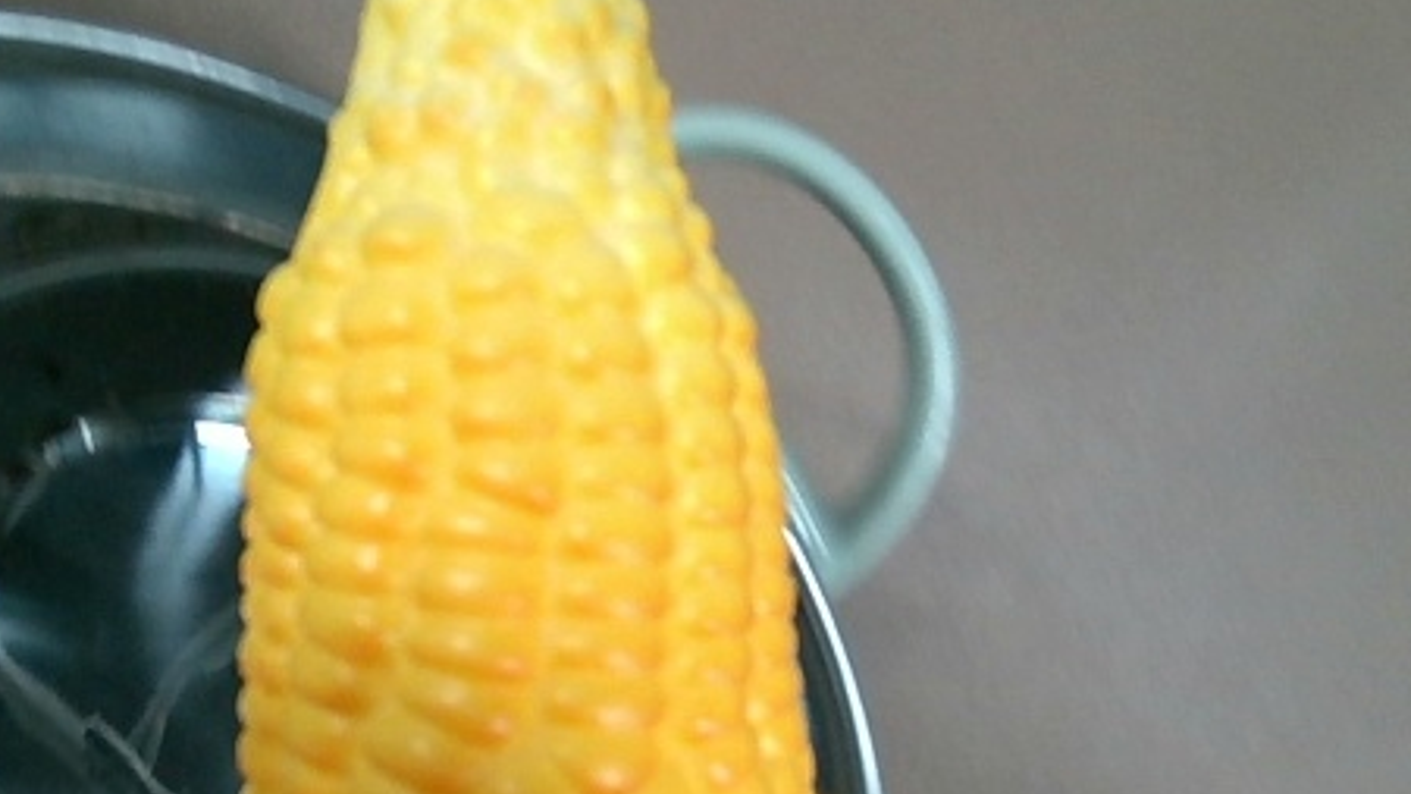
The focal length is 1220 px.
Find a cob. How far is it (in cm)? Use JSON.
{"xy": [518, 726], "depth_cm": 8.3}
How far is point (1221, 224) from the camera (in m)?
0.285
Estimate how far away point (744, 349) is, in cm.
9.6
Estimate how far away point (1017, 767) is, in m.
0.309
